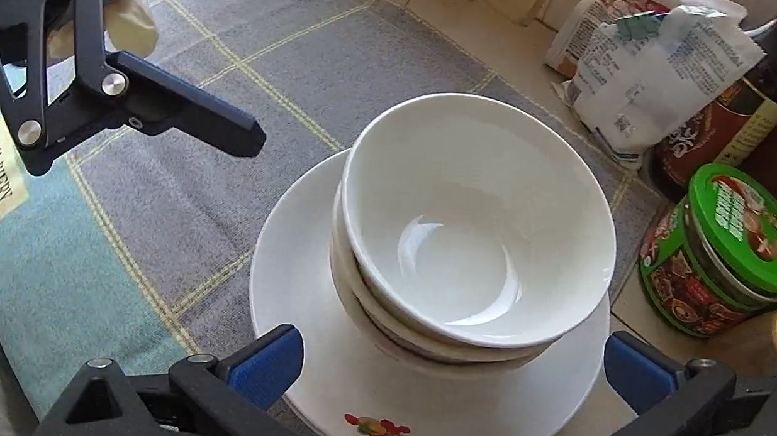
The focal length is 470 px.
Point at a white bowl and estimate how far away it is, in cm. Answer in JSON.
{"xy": [479, 222], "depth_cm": 20.6}
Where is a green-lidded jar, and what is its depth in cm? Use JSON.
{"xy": [721, 257], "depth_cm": 24.0}
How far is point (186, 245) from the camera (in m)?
0.242
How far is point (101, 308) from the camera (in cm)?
20.7
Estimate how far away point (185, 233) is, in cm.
24.6
